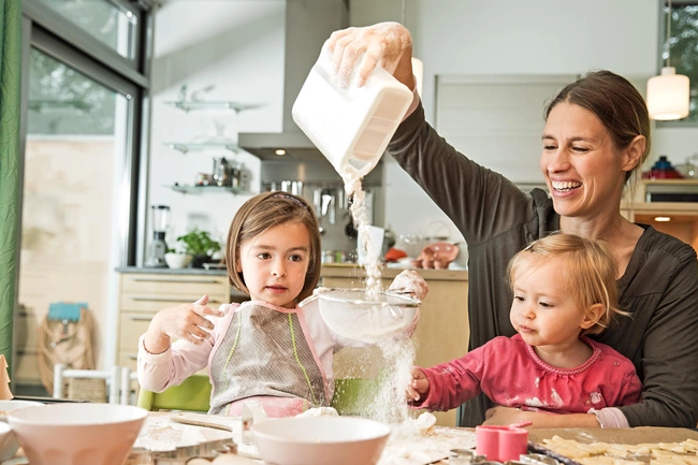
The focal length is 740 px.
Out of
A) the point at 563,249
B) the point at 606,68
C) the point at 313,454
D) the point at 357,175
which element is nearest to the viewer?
the point at 313,454

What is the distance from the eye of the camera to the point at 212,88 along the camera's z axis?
208 inches

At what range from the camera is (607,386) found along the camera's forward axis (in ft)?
4.74

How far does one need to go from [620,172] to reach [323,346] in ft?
2.47

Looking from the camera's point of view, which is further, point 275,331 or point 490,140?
point 490,140

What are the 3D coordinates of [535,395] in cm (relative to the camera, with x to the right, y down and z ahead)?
(37, 32, 147)

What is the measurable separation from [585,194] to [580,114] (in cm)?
17

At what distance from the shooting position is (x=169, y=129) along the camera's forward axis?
208 inches

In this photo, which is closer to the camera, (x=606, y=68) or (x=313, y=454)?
(x=313, y=454)

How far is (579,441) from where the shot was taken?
3.35ft

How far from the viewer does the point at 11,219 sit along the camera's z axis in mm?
3167

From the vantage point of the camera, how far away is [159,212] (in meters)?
5.11

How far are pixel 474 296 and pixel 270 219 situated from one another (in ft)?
1.66

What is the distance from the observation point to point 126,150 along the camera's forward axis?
5.19 meters

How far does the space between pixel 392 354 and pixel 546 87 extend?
160 inches

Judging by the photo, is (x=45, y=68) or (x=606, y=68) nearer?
(x=45, y=68)

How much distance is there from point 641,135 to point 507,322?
508mm

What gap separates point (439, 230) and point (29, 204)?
2527 millimetres

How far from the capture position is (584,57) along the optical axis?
5.06m

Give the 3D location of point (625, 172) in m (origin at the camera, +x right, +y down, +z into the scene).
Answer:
(0.62, -0.13, 1.66)

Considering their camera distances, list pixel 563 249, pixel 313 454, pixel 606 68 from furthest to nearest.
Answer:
pixel 606 68, pixel 563 249, pixel 313 454

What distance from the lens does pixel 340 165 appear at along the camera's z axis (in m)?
1.12

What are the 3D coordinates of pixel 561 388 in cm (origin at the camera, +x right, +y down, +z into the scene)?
(42, 31, 146)
